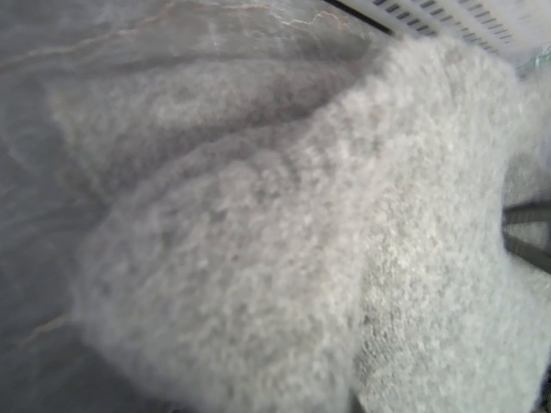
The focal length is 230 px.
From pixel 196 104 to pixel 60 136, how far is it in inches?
1.59

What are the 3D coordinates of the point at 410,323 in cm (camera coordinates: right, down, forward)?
(5.6, 4.5, 9.2)

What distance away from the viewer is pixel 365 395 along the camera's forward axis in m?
0.10

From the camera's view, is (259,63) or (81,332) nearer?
(81,332)

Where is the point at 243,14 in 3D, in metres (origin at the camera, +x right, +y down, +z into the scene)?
(-0.013, -0.078, 0.101)

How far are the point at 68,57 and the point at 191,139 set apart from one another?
0.04 metres

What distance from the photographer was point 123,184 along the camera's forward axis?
7.8 cm

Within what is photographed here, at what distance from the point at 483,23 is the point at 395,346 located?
201 millimetres

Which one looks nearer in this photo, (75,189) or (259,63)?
(75,189)

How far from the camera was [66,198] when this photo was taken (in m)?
0.07

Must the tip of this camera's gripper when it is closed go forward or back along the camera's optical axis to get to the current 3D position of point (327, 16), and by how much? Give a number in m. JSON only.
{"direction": "forward", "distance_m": 0.028}

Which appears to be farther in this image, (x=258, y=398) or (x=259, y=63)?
(x=259, y=63)

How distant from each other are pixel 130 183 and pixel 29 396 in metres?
0.06

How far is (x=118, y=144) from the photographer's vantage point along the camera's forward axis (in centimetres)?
7.8

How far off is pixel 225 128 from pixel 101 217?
0.163 feet

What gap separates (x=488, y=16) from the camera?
0.14 metres

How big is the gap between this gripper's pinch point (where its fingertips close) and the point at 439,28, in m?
0.20

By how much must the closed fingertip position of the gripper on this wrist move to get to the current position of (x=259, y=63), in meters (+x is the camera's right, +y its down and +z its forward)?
(-0.016, -0.109, 0.007)

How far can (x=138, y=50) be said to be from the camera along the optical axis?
81 millimetres

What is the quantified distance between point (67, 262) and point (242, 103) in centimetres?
7.6

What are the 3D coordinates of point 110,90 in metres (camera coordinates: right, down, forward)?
(-0.051, -0.034, 0.077)

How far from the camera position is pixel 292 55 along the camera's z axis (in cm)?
11.1

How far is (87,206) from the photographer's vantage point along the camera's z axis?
0.07m

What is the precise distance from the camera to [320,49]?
4.69 inches

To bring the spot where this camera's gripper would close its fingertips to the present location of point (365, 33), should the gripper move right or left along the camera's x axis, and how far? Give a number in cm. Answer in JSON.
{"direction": "right", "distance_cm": 4.7}
